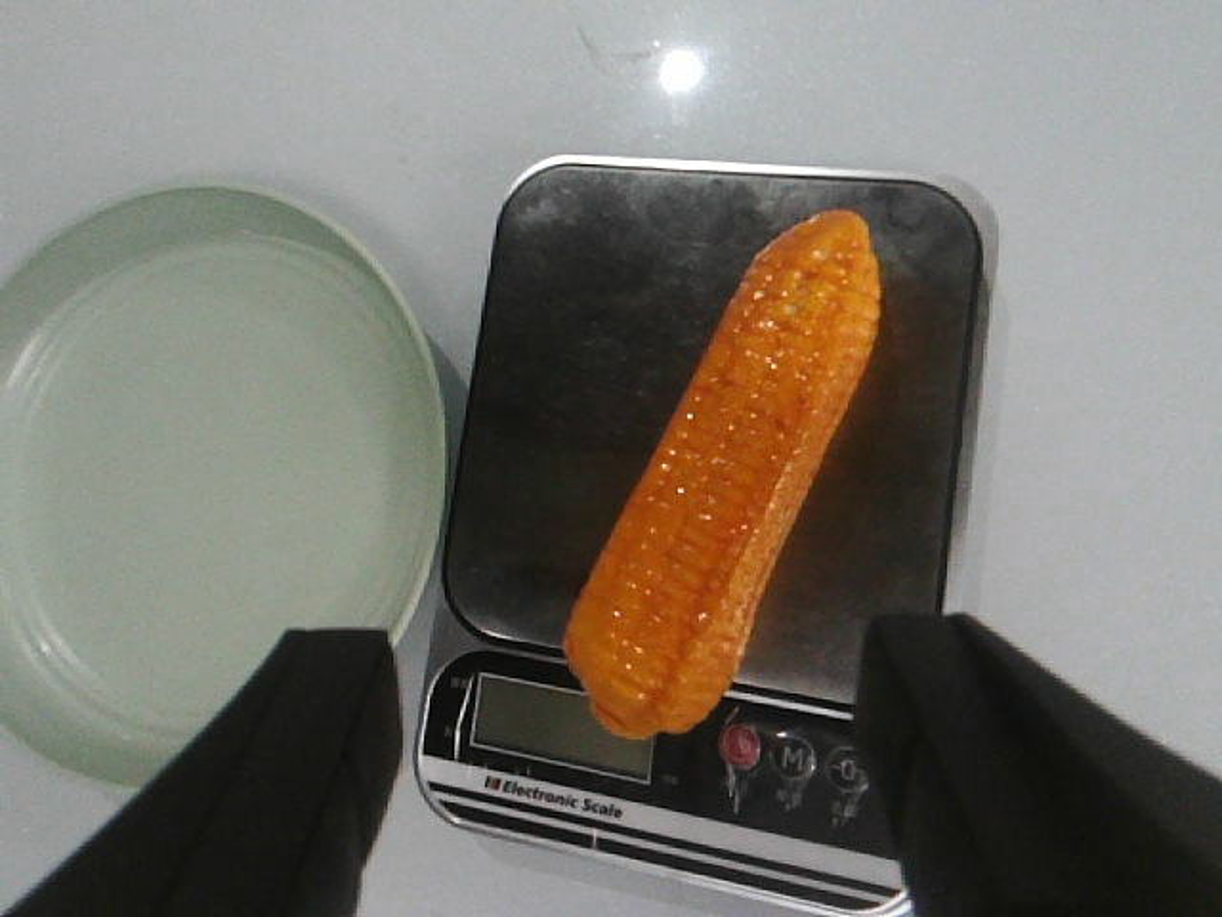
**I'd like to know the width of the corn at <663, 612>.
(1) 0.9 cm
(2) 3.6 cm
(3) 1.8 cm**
2

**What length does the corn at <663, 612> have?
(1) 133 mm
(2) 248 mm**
1

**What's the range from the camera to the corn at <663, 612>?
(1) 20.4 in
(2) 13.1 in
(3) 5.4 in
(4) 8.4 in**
4

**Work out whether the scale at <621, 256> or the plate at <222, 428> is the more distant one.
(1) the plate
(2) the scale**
1

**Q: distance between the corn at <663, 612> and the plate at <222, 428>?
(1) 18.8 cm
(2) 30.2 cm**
1

